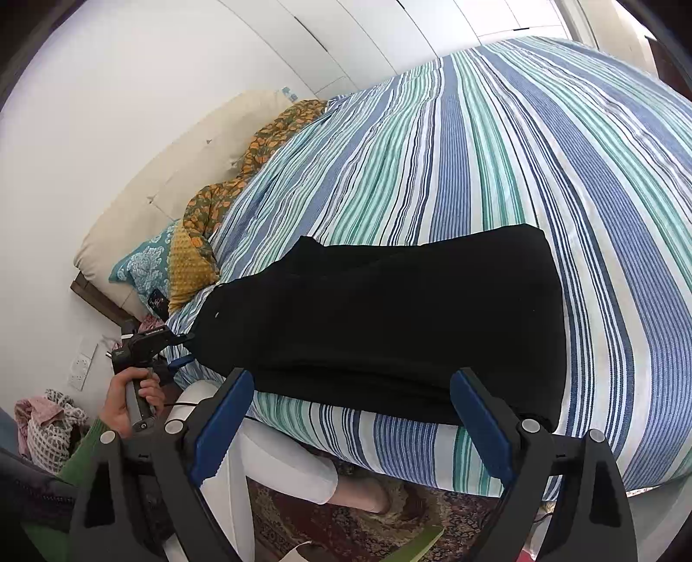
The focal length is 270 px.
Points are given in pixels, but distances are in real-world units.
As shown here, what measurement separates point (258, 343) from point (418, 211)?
10.52 inches

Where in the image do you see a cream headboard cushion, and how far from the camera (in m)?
(181,172), 0.915 m

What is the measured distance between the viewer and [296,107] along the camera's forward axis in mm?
1252

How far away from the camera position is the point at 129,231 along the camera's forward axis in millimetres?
758

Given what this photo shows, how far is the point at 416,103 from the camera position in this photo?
642 mm

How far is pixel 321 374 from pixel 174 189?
112.6 centimetres

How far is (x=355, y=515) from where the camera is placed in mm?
521

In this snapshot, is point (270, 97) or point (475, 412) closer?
point (475, 412)

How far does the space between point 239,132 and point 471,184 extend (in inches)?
52.54

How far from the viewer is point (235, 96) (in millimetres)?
1165

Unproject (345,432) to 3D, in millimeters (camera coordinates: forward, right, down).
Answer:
(201, -4, 115)

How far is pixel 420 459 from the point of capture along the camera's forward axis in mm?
158

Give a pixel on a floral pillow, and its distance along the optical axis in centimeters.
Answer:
(242,172), 104.8 centimeters

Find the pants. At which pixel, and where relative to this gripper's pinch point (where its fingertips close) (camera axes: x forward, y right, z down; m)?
(389, 320), offset (0.095, 0.032, -0.016)

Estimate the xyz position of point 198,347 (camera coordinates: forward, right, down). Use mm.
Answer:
(417, -275, 94)

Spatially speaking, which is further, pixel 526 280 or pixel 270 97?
pixel 270 97

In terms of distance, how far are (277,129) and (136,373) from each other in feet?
4.195

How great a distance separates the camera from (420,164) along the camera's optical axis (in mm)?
388

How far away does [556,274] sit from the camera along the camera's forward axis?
0.510ft

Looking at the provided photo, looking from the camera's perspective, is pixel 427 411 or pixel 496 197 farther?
pixel 496 197
